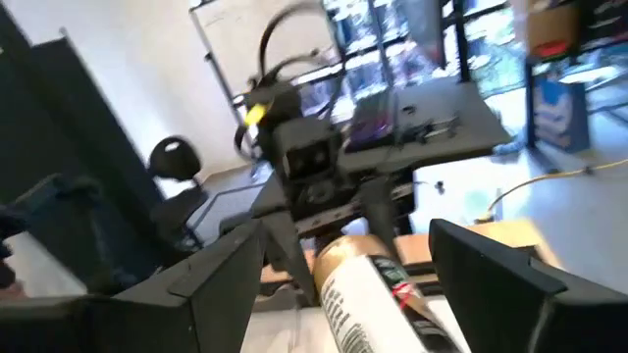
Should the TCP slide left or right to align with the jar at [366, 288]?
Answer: Right.
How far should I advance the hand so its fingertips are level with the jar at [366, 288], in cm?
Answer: Around 4.6cm.
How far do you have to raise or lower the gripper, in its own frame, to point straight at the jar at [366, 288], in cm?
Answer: Down 6.3cm.
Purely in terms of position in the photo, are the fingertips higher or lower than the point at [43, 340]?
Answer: Higher.
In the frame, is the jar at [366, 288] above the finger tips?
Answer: No.
